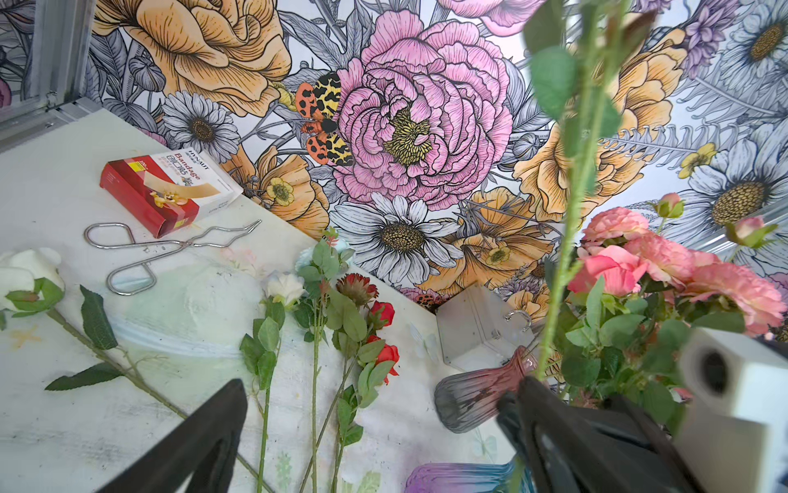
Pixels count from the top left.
Hey, how would you shift the pink ruffled bloom at <425, 118> so it ends up where the pink rose at <614, 264> is? Use the camera's left/right, up/down and forward/back. I need it in millimetres. Use signs: + is right and down and forward.
(+204, +230, -162)
To end up at the pink ruffled bloom, should the bandage box at <173, 187> be nudged left or right?
right
Is a gripper opening of 600 mm wide enough to fit around the pink ruffled bloom?
yes
When the pink rose is moved to the bandage box at <173, 187>, is the motion up or down in the image?
up
